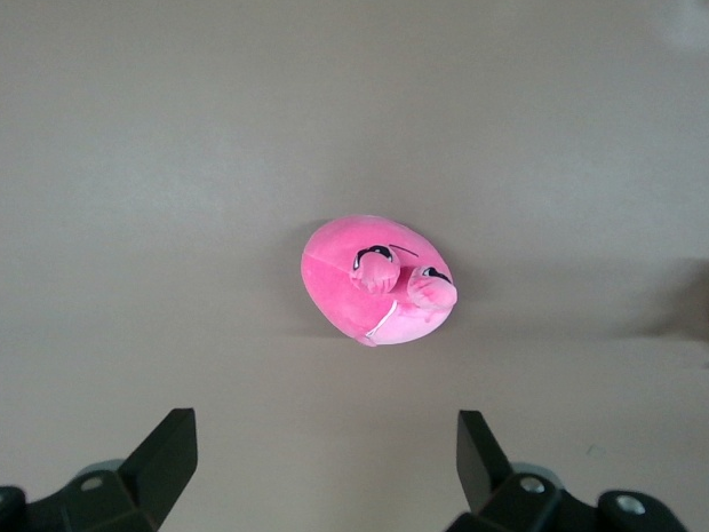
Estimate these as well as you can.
Along the viewing direction, how far away is the spot at pixel column 295, row 474? about 649 mm
How far from the camera would you say the spot at pixel column 169, row 81 is? about 589 mm
What depth does the camera see the spot at pixel column 661, row 374 at? about 645 mm
